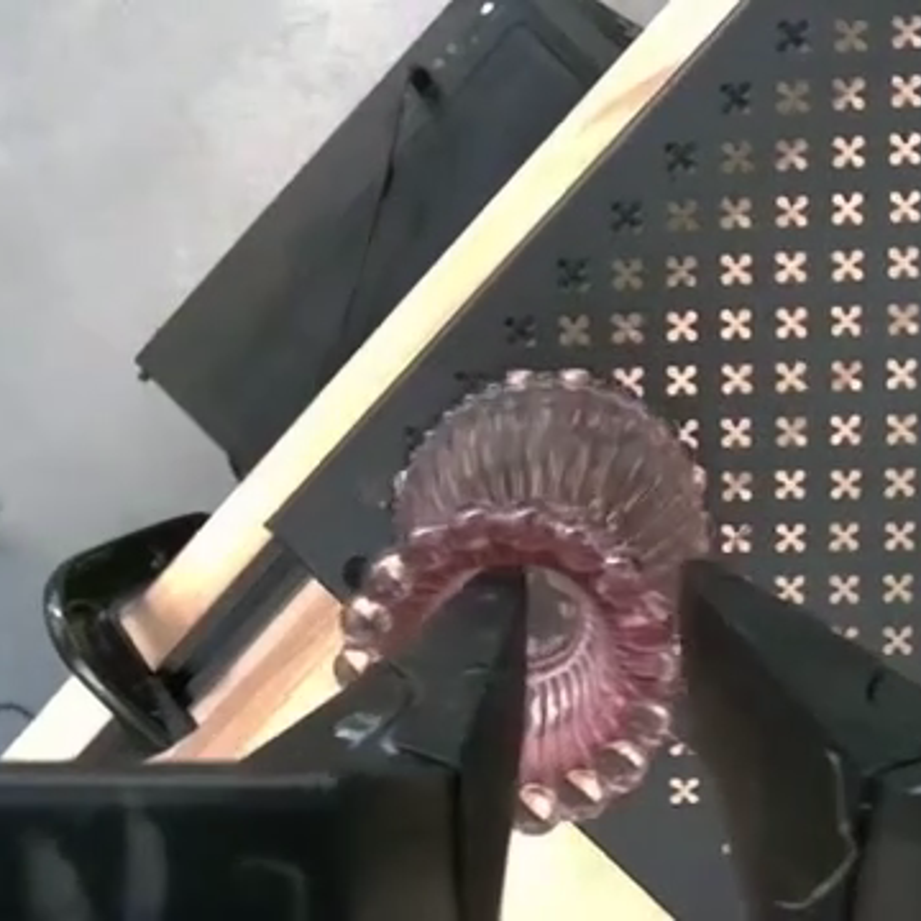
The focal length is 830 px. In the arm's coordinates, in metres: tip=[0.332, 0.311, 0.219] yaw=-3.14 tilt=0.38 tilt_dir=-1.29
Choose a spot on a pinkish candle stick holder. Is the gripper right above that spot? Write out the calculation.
Pinkish candle stick holder: at (546, 553)
Going straight down, the gripper lands at: (608, 609)
Gap right in the image ≈ -0.009 m
Gap up in the image ≈ 0.008 m
Image right, in the arm's axes = (cos(yaw), sin(yaw)) = (cos(-3.14), sin(-3.14)) = (-1.000, -0.002)
Image up, in the arm's axes = (-sin(yaw), cos(yaw)) = (0.002, -1.000)
Move = gap right · image right + gap up · image up = -0.009 · (-1.000, -0.002) + 0.008 · (0.002, -1.000) = (0.009, -0.008) m
New position = tip + move = (0.332, 0.311) + (0.009, -0.008) = (0.341, 0.303) m
Length of the move = √(0.009² + (-0.008)²) = 0.012 m
Lined up (within 0.02 m)? 0.012 < 0.02, so yes
